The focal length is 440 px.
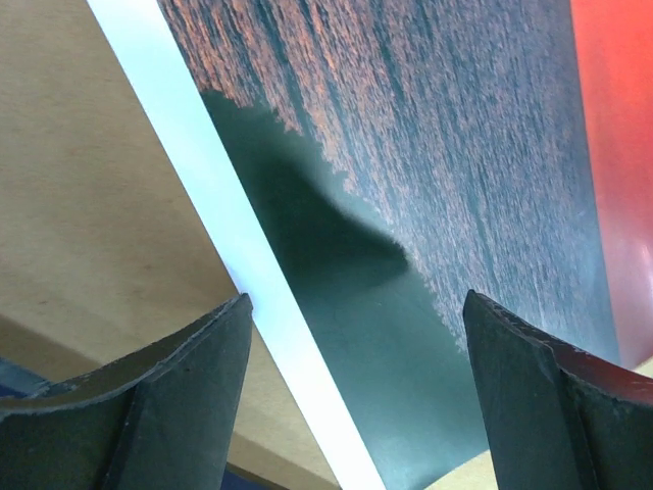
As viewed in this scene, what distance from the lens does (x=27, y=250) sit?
0.440ft

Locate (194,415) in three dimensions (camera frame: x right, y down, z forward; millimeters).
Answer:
(-28, 37, 98)

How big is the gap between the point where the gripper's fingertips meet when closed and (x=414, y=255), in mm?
32

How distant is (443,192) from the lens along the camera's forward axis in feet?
0.528

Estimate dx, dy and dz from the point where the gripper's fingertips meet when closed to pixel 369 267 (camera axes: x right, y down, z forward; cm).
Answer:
(0.5, -1.1, 1.4)

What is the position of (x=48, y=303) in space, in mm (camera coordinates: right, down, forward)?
(-83, 18, 140)

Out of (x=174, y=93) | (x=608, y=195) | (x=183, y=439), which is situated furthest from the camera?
(x=608, y=195)

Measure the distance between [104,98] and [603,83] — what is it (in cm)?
17.5

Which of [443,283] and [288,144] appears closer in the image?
[288,144]

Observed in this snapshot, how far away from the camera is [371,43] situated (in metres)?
0.140

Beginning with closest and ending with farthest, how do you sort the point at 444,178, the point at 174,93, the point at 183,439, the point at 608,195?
the point at 183,439, the point at 174,93, the point at 444,178, the point at 608,195

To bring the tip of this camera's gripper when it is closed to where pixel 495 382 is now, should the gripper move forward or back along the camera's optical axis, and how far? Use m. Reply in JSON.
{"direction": "back", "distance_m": 0.037}

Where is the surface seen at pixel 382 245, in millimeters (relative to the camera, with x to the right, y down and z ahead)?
(21, 0, 161)

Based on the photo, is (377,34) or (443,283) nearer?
(377,34)

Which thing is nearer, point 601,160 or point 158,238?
point 158,238

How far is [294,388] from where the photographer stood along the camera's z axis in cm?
17.0

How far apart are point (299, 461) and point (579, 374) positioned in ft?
0.444

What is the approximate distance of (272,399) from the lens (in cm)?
16.9

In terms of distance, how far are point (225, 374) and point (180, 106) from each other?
0.077m

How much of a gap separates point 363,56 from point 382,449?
0.518 feet

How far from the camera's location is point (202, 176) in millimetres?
140

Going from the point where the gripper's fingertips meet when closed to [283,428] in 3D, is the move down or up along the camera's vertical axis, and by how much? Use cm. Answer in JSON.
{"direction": "down", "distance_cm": 5.3}

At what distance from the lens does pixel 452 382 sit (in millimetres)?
189

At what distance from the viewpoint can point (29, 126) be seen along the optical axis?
0.125 meters

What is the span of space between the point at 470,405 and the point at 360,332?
0.232 feet

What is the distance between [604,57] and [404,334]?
13.3 centimetres

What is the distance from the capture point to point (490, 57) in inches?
5.91
